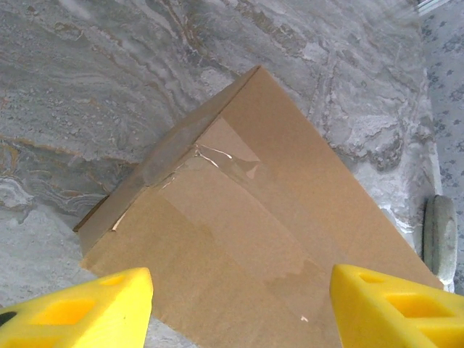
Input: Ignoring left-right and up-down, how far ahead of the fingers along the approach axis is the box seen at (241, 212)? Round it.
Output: 0.05 metres.
